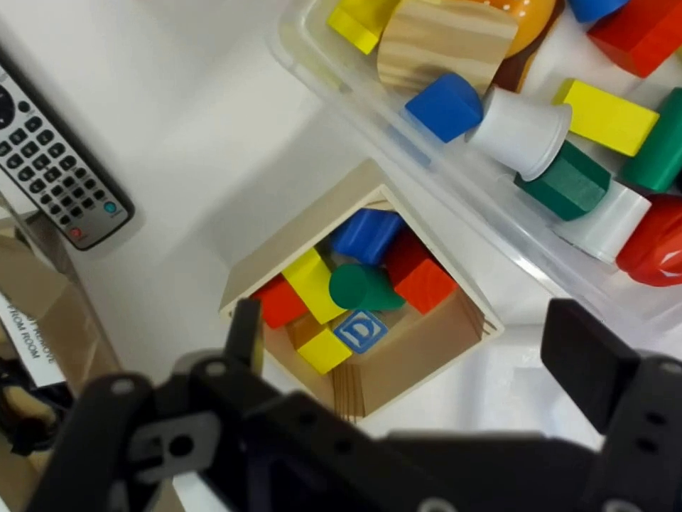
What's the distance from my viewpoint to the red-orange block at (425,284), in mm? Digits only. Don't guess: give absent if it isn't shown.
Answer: 305
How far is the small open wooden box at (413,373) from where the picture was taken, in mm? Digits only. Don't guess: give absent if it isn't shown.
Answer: 355
